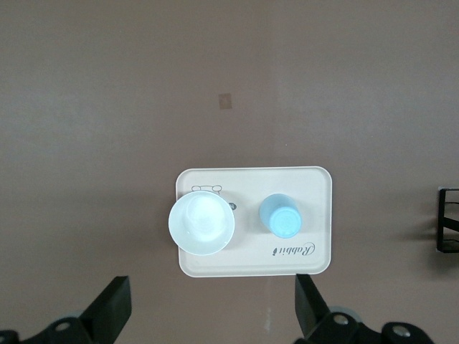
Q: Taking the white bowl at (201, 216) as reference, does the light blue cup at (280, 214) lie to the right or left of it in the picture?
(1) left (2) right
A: 2
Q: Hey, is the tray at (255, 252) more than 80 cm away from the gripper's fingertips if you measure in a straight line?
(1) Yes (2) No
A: 2
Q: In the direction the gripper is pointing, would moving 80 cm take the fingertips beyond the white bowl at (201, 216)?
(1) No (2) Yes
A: 2
